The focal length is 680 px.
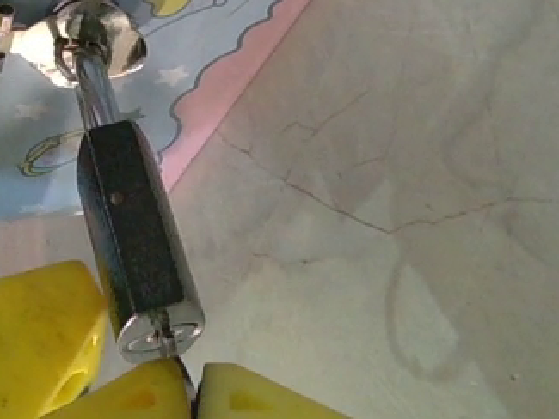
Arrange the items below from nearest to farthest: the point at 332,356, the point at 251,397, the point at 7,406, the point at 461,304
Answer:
1. the point at 251,397
2. the point at 461,304
3. the point at 332,356
4. the point at 7,406

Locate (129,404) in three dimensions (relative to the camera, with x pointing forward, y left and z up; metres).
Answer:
(0.080, 0.018, -0.023)

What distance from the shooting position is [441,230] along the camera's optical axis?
10.6cm

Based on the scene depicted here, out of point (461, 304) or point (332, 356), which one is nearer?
point (461, 304)

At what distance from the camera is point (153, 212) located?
9.2 centimetres

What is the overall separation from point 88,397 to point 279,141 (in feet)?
0.240

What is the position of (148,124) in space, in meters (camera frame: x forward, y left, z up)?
(0.150, 0.030, 0.019)

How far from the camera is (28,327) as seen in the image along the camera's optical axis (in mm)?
160

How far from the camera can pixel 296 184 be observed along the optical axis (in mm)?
135

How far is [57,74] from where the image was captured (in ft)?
0.378

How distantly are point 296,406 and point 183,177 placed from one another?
0.347 feet

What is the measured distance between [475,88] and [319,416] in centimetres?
5.0

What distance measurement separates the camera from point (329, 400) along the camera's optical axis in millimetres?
132

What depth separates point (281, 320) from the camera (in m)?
0.144

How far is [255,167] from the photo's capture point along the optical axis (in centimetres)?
14.8

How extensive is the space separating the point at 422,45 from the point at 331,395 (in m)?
0.067

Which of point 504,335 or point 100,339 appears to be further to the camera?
point 100,339
